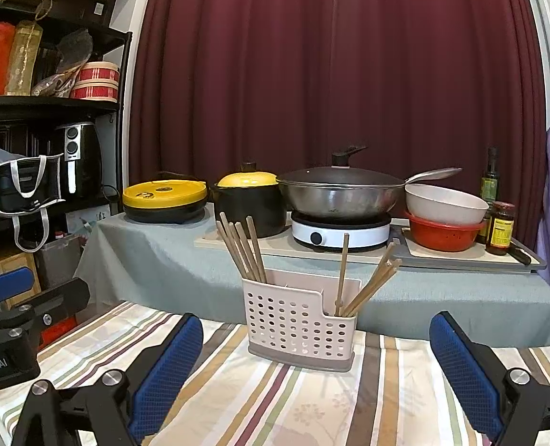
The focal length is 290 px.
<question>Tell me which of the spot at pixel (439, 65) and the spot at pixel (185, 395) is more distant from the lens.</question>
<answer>the spot at pixel (439, 65)</answer>
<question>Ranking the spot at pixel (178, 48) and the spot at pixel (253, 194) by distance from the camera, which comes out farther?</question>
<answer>the spot at pixel (178, 48)</answer>
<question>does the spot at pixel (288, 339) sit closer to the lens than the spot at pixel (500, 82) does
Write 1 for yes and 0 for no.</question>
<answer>1</answer>
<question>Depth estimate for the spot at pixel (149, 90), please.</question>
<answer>approximately 1.197 meters</answer>
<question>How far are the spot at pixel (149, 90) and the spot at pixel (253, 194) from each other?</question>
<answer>approximately 0.883 meters</answer>
